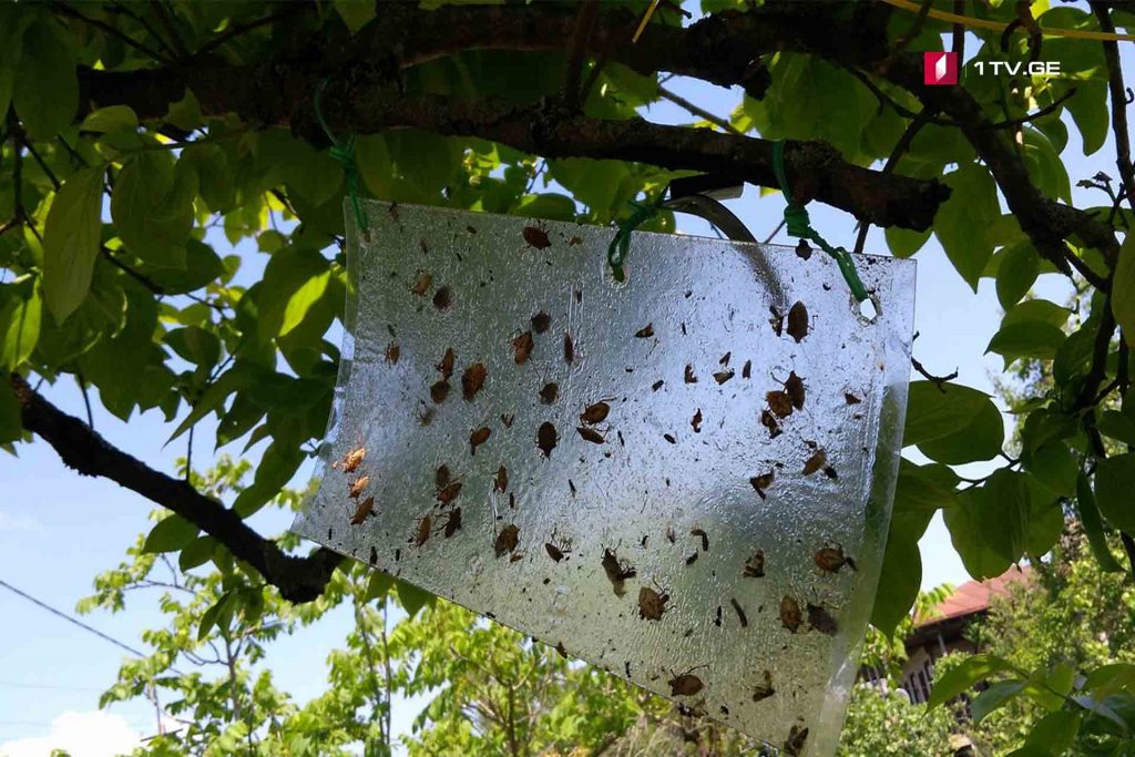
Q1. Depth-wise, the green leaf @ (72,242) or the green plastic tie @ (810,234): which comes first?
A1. the green plastic tie

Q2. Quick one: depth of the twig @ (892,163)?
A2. 71.2 centimeters

